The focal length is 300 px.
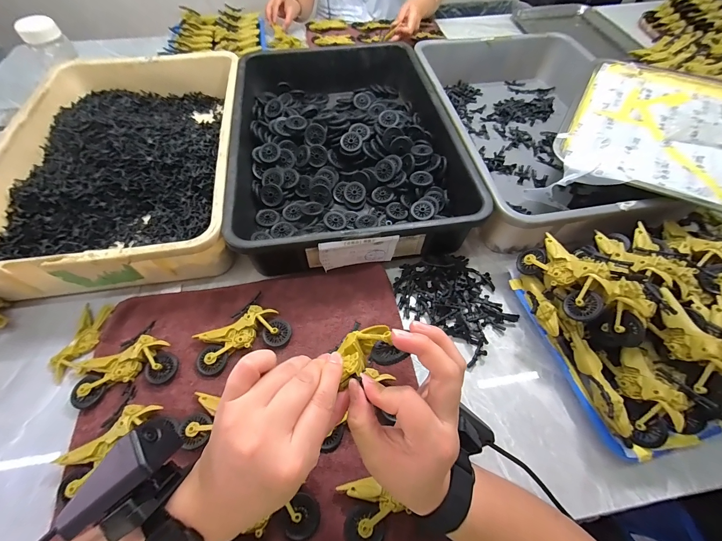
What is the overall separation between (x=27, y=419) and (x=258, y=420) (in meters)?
0.386

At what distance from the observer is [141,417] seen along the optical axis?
341 mm

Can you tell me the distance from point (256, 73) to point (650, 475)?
0.906 meters

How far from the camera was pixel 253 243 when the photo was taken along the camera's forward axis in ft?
1.257

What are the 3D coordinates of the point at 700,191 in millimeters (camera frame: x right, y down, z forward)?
(459, -106, 411)

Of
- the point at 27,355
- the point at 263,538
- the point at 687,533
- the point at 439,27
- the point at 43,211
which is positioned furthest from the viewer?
the point at 439,27

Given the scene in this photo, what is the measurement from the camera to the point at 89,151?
1.671 feet

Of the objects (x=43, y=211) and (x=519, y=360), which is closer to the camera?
(x=519, y=360)

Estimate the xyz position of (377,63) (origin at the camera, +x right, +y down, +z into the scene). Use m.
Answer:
(0.037, -0.468, 0.685)

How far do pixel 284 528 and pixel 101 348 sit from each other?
0.321m

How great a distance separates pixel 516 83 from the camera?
739mm

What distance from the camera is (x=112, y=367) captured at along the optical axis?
0.369 metres

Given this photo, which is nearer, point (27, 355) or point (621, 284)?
point (621, 284)

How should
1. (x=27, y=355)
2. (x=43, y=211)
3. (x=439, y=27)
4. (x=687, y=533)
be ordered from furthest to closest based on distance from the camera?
(x=439, y=27)
(x=687, y=533)
(x=43, y=211)
(x=27, y=355)

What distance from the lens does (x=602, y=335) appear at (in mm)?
365

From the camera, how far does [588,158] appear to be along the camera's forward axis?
451 millimetres

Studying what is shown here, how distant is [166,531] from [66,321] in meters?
0.376

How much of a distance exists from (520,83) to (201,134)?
2.389ft

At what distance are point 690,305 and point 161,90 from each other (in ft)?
3.244

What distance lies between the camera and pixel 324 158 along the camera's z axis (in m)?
0.536

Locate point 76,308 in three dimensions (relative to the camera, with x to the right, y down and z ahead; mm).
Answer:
(-397, 54, 424)

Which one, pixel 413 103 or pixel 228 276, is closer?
pixel 228 276

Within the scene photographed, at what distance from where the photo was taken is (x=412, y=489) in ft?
0.708
